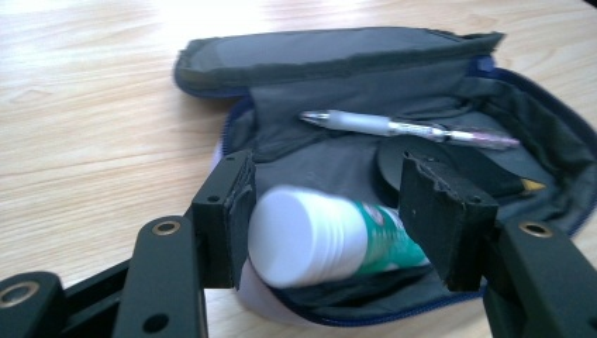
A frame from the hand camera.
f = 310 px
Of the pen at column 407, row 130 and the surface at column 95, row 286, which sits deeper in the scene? The pen at column 407, row 130.
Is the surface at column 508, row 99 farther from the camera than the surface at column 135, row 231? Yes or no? Yes.
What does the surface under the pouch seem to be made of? Light-coloured wood
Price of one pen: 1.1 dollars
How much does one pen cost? One pen costs 1.1 dollars.
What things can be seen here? Gripper, open pouch, pen, white and green tube, round black object, pointed yellowish tip, table
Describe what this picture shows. A black gripper reaches toward a white and green tube-shaped item in an open zippered pouch that also holds a pen and other small items.
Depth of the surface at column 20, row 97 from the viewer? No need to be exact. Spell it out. Eight inches.
